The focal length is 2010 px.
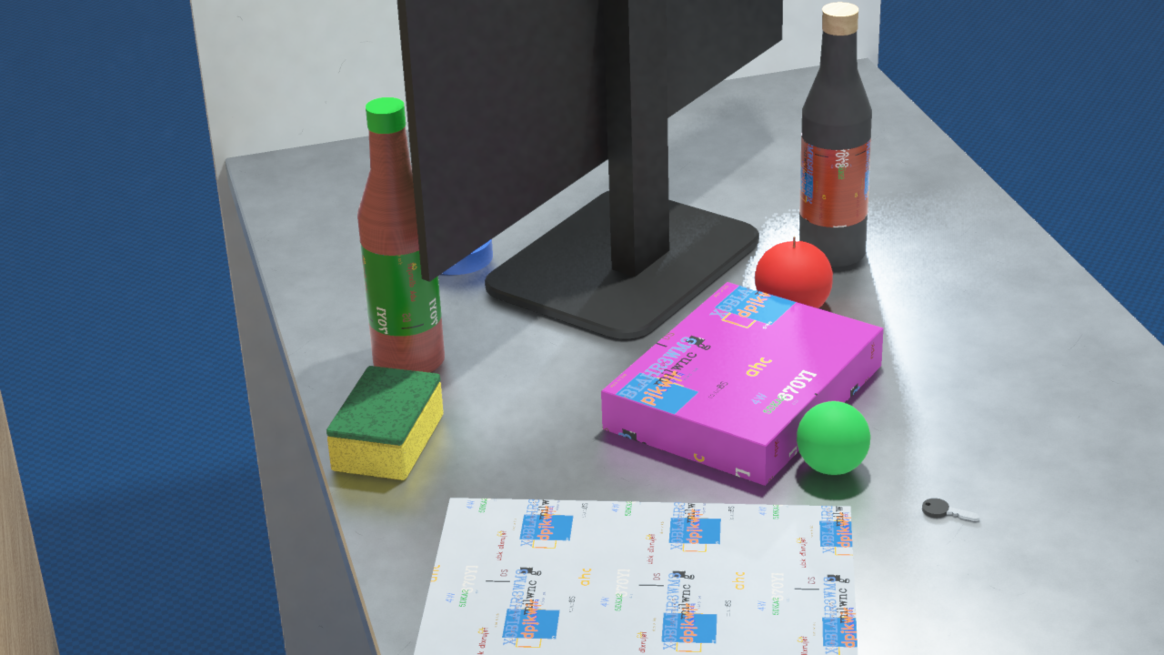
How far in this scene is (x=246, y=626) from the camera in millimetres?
2531

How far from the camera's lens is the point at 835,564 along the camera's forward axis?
1.42 metres

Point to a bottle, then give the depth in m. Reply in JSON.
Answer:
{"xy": [396, 251], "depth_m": 1.583}

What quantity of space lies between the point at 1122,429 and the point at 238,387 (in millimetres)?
1729

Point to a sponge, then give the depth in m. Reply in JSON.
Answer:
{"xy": [385, 422], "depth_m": 1.521}

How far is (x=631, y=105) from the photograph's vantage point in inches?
65.60

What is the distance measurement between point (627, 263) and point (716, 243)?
95 mm

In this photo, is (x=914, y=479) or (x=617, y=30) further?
(x=617, y=30)

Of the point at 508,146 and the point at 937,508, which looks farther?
the point at 508,146

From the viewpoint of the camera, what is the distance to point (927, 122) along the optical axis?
201.3cm

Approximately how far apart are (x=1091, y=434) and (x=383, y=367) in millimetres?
566

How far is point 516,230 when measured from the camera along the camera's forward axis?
1851 mm

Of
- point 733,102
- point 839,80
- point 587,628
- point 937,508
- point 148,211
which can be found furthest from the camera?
point 148,211

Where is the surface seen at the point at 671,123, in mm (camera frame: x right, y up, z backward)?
(91, 207, -2032)

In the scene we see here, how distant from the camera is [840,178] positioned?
172.8 cm

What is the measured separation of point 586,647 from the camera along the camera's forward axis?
1.35 metres

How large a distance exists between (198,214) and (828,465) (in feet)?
7.17

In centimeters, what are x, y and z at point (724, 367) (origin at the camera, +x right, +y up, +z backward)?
(11.1, -3.1, -157.4)

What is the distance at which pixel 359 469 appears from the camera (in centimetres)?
152.6
